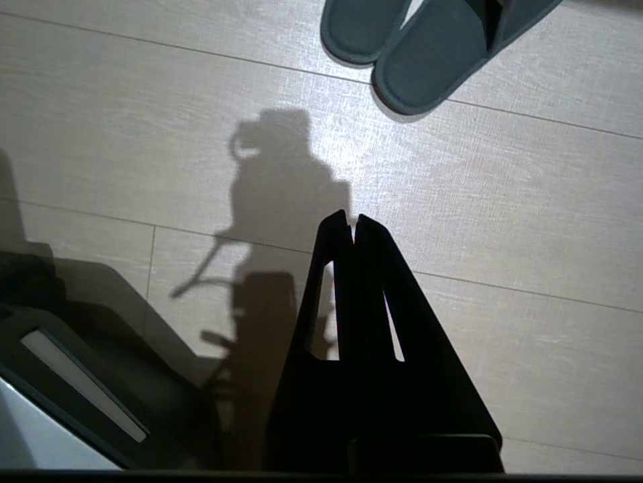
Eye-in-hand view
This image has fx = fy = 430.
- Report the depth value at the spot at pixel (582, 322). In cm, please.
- 52.6 centimetres
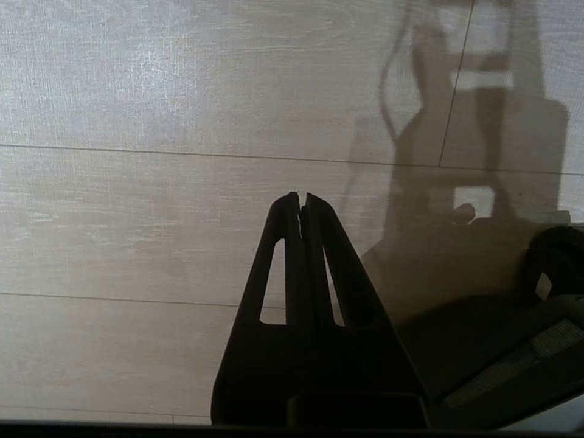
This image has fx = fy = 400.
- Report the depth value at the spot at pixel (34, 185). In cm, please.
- 44.1 centimetres
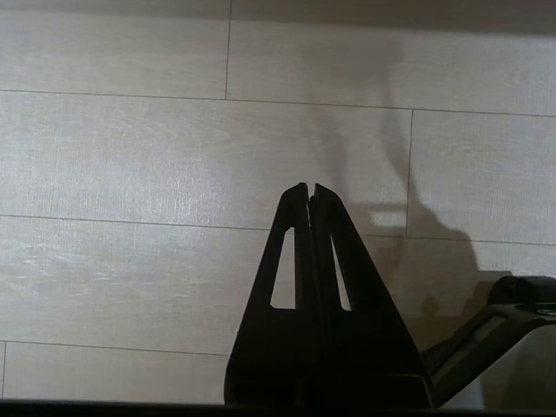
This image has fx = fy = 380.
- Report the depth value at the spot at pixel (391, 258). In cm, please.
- 57.5 centimetres
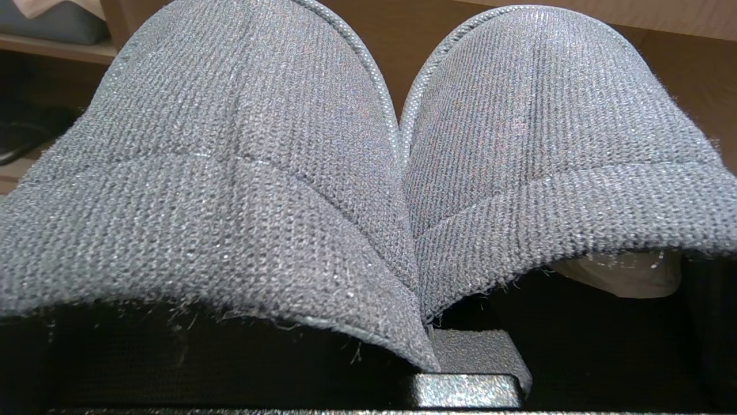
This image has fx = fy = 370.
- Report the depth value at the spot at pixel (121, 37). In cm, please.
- 65.1 centimetres
